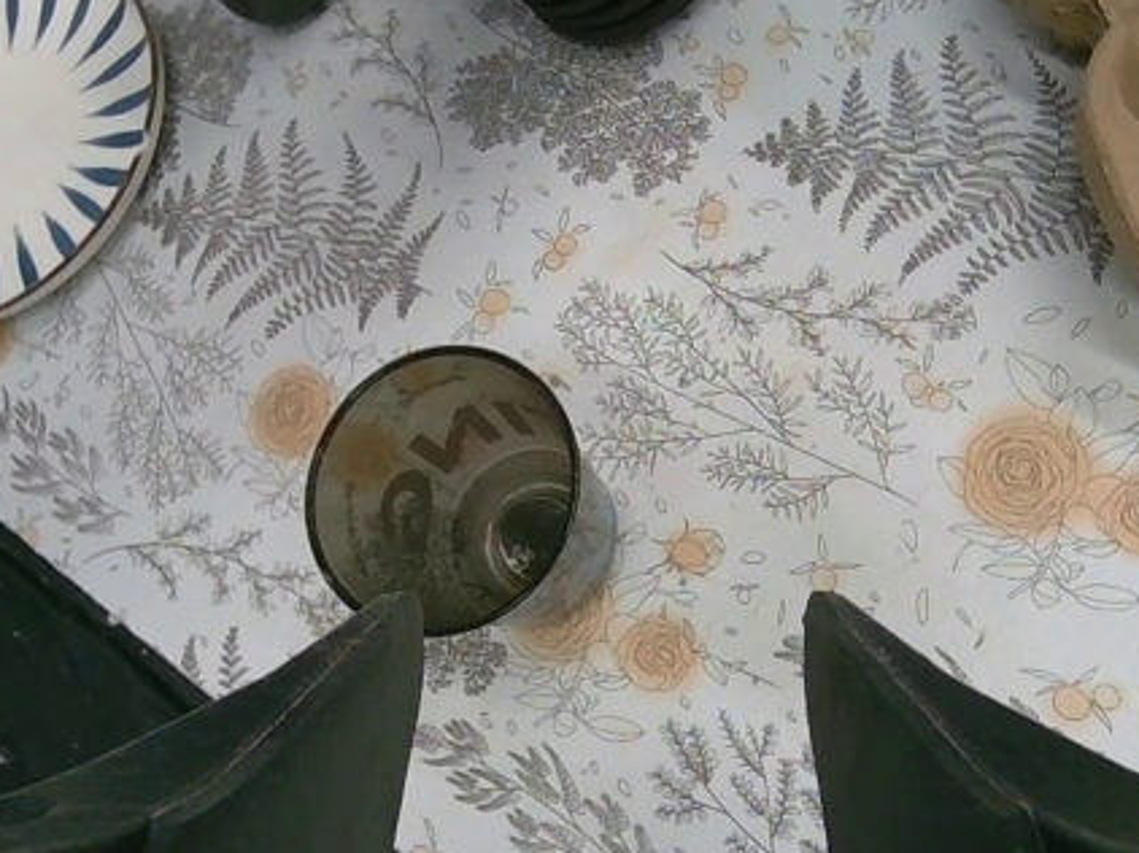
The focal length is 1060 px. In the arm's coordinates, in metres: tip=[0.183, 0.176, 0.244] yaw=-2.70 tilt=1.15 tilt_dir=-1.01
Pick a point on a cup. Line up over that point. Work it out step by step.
Cup: pixel (452, 495)
Going straight down, the gripper lands at: (803, 706)
Gap right in the picture ≈ -0.118 m
Gap up in the picture ≈ 0.075 m
Picture right, in the arm's axes = (cos(yaw), sin(yaw)) = (cos(-2.70), sin(-2.70)) = (-0.904, -0.427)
Picture up, in the arm's axes = (-sin(yaw), cos(yaw)) = (0.427, -0.904)
Move = gap right · picture right + gap up · picture up = -0.118 · (-0.904, -0.427) + 0.075 · (0.427, -0.904) = (0.139, -0.017) m
Target = tip + move = (0.183, 0.176) + (0.139, -0.017) = (0.322, 0.159) m
Distance to move = √(0.139² + (-0.017)²) = 0.140 m
Lined up to begin with (within 0.02 m)? 0.140 ≥ 0.02, so no
